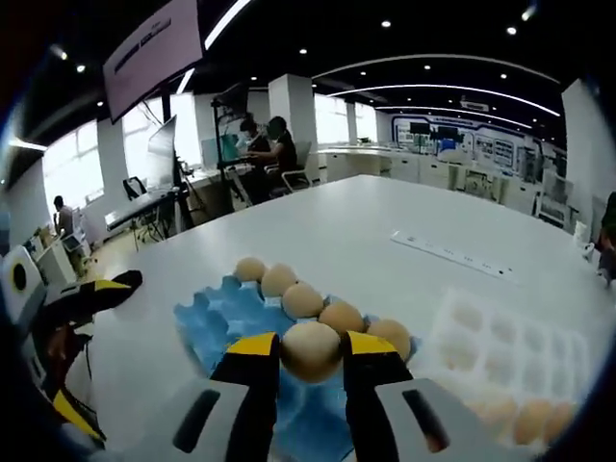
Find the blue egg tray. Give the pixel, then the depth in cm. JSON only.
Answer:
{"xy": [217, 322], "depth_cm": 19.1}

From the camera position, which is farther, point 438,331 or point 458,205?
point 458,205

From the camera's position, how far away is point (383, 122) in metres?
6.037

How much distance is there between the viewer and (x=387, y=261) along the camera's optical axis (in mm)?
325

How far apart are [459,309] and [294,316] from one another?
0.593 feet

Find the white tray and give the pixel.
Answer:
[500, 342]

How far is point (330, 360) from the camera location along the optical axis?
9.7 cm

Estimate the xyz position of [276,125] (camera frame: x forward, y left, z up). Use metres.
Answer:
(2.084, 0.402, 1.323)

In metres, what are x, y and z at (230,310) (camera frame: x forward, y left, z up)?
(0.206, 0.091, -0.081)

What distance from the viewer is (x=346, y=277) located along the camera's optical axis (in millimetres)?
298

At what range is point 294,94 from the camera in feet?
11.737

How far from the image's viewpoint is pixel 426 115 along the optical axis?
528.6 centimetres

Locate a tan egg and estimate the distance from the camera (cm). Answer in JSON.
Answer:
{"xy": [312, 355], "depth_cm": 9.7}

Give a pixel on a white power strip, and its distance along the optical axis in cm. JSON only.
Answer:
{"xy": [448, 255], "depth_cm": 32.0}

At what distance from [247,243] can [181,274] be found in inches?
6.26

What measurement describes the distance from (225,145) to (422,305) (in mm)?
1823

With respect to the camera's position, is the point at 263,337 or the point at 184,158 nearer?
the point at 263,337

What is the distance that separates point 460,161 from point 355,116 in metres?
4.837

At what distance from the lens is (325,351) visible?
0.098m

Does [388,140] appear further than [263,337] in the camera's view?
Yes

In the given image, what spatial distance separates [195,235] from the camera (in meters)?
0.486
